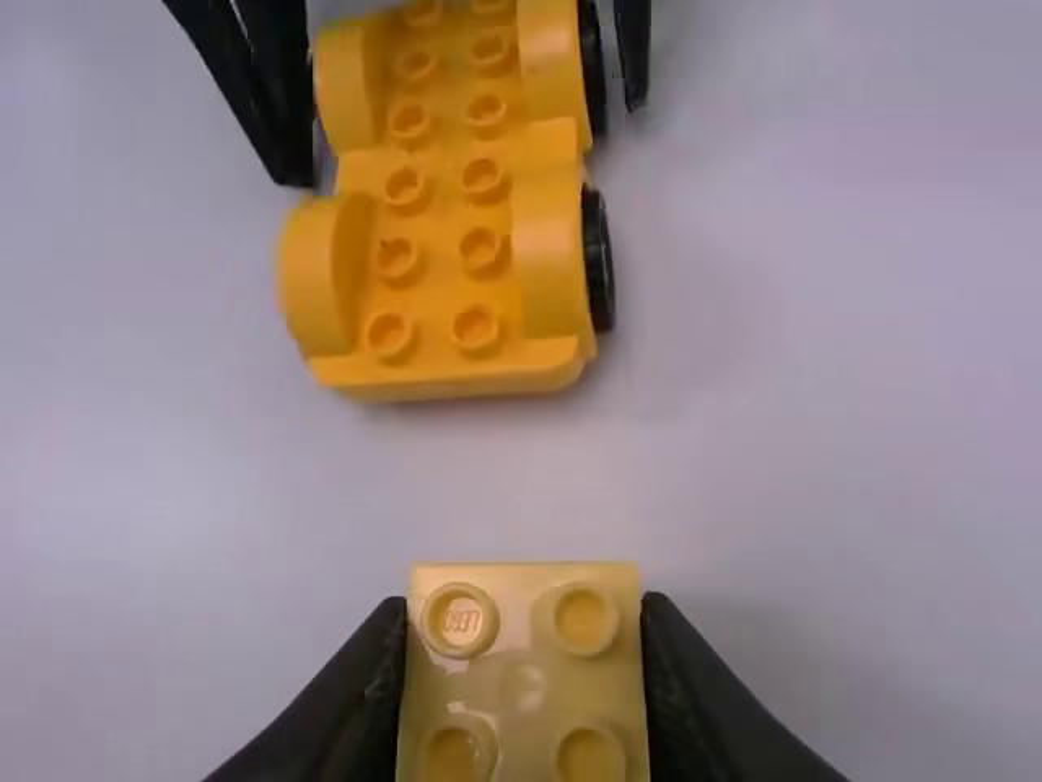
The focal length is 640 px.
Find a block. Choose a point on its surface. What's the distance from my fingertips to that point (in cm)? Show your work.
Where the fingertips would meet: pixel (527, 632), depth ≈ 9.5 cm
Block: pixel (521, 681), depth ≈ 8.1 cm
Forward = object depth − fingertip depth = 8.1 − 9.5 = -1.4 cm
Right of the fingertips ≈ -0.1 cm
Down from the fingertips ≈ 0.1 cm
Total distance = √(forward² + right² + down²) = √((-1.4)² + (-0.1)² + 0.1²) = 1.4 cm
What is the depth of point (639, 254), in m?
0.13
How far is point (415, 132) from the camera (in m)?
0.13
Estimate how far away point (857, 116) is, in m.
0.13
